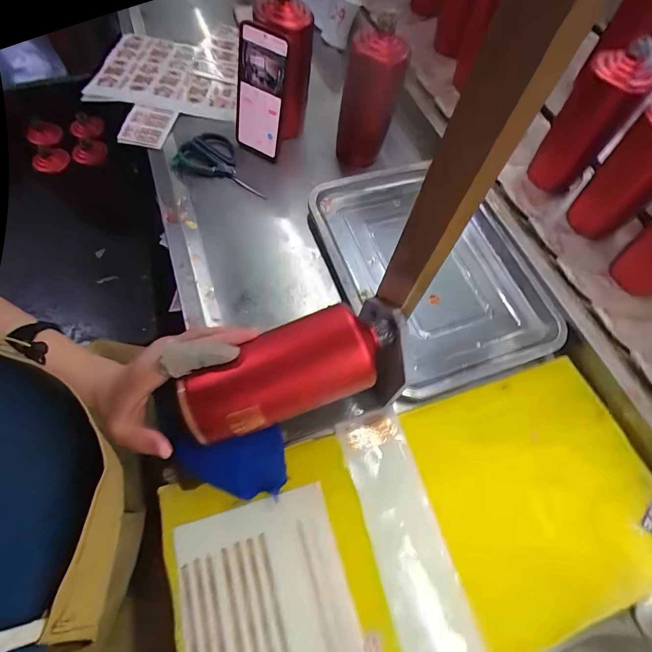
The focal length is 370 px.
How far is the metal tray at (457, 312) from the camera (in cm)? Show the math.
Edge pixels: (372, 171), (496, 376)
Physical span across the view ≈ 33.4 cm
Span in pixels = √((496 − 372)² + (376 − 171)²) = 240 px
Depth = focal length × physical span ÷ span in pixels = 370 × 33.4 ÷ 240 = 51.5 cm
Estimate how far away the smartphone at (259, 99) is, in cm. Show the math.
Edge pixels: (264, 27), (255, 153)
Physical span across the view ≈ 18.4 cm
Span in pixels = √((264 − 255)² + (153 − 27)²) = 126 px
Depth = focal length × physical span ÷ span in pixels = 370 × 18.4 ÷ 126 = 54.0 cm
